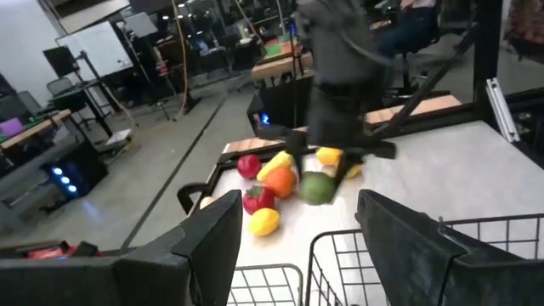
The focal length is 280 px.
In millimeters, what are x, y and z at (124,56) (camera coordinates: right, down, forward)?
(-2499, -1650, 4539)

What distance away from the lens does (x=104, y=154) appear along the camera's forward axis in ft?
13.10

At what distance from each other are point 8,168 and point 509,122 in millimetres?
3986

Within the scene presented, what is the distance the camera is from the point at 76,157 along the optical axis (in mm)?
3142

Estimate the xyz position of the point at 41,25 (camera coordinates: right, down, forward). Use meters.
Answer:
(-3.613, -2.021, 4.215)

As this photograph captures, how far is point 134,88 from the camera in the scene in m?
4.89

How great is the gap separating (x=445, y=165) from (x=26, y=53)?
5.67 m

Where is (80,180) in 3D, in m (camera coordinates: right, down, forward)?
(-2.228, 0.285, 3.122)

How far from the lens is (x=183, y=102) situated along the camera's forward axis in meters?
5.02

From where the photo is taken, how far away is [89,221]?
263.4 centimetres

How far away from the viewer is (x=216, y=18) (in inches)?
162.31

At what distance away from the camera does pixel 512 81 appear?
241.9 cm

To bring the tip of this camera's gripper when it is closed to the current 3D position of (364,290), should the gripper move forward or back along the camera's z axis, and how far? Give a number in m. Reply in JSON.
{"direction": "forward", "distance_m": 0.297}

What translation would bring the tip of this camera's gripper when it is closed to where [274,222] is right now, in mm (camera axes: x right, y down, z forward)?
(-10, 117, 454)

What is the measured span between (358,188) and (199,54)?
438.8 cm

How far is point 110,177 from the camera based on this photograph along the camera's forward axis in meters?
3.42

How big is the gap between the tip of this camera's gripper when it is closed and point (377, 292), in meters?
0.38

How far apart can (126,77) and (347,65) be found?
213.14 inches

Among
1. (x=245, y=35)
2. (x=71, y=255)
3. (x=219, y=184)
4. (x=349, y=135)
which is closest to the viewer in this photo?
(x=349, y=135)

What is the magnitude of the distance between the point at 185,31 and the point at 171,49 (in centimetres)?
35.7

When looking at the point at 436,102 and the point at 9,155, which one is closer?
the point at 436,102

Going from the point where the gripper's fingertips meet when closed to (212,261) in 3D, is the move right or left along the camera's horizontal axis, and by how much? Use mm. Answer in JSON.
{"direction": "left", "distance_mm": 26}

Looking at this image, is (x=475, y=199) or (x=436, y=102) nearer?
(x=475, y=199)

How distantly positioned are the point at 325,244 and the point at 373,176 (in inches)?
8.52

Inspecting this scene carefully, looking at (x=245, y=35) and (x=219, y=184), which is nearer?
(x=219, y=184)

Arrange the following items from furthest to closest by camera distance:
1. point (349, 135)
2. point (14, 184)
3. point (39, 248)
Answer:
point (14, 184) → point (39, 248) → point (349, 135)

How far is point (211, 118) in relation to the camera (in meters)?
4.17
